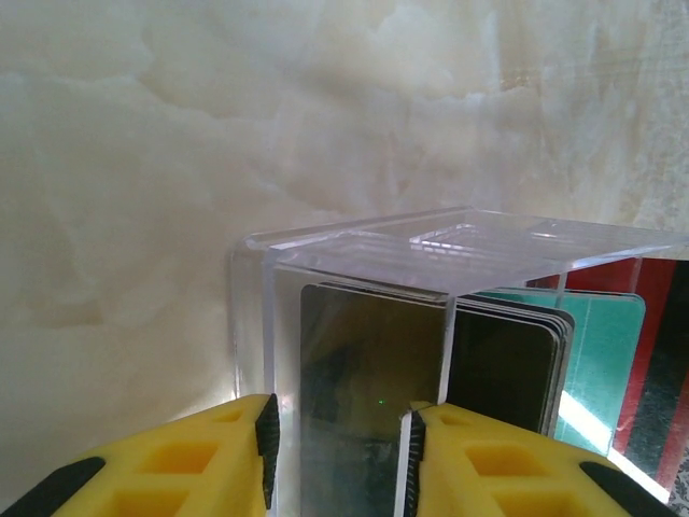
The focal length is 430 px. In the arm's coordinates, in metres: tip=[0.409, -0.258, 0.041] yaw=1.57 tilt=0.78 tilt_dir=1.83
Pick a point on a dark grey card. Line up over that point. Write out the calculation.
Dark grey card: pixel (355, 365)
Going straight down, the gripper lands at: (301, 390)
Error right in the image ≈ 0.007 m
Error up in the image ≈ 0.008 m
Image right, in the arm's axes = (cos(yaw), sin(yaw)) = (cos(1.57), sin(1.57)) = (0.001, 1.000)
Image up, in the arm's axes = (-sin(yaw), cos(yaw)) = (-1.000, 0.001)
Move = error right × image right + error up × image up = 0.007 × (0.001, 1.000) + 0.008 × (-1.000, 0.001) = (-0.008, 0.007) m
New position = tip + move = (0.409, -0.258) + (-0.008, 0.007) = (0.401, -0.251) m
Length of the move = √((-0.008)² + 0.007²) = 0.011 m
Lined up to begin with (within 0.02 m)? 0.011 < 0.02, so yes
